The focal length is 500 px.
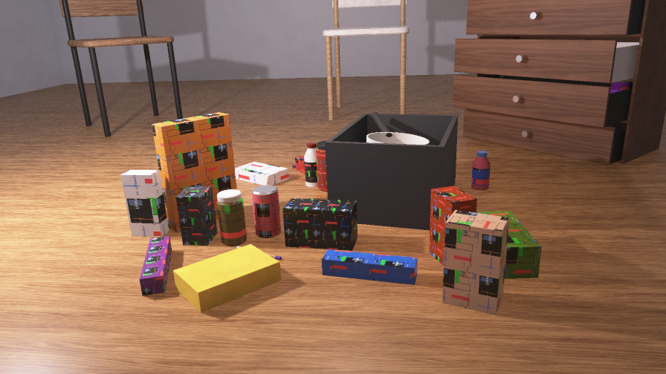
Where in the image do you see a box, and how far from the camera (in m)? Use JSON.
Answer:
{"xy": [370, 266], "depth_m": 1.038}

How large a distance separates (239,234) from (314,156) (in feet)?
1.547

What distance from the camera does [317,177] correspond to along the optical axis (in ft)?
5.354

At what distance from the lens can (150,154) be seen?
212.7 cm

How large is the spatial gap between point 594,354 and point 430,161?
1.851ft

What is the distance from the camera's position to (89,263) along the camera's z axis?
117.2cm

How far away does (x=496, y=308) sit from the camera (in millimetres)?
911

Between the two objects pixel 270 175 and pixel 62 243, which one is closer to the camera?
pixel 62 243

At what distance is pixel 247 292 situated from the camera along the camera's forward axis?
1.013m

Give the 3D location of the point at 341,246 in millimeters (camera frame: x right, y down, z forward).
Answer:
(20, 141, 1186)

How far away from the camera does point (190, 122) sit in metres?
1.286

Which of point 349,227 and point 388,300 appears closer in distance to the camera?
point 388,300

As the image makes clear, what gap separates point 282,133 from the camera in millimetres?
2427

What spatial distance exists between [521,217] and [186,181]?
88.9 centimetres

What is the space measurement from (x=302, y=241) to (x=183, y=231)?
0.297m

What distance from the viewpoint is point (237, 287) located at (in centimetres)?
99.5

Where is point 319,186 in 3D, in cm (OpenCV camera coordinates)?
(-4.1, -0.1, 159.3)

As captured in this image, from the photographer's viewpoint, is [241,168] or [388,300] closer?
[388,300]
